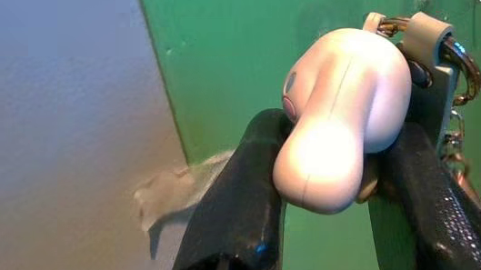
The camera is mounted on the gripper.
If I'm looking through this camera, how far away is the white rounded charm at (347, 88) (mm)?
69 mm

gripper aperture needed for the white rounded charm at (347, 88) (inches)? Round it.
1 in

